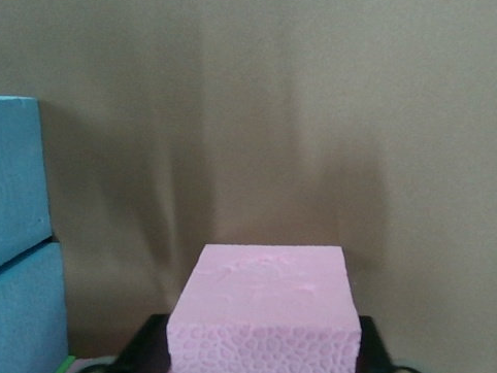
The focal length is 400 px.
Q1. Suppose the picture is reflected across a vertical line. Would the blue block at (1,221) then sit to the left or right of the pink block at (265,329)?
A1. right

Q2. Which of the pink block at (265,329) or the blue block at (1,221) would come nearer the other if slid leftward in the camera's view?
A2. the pink block

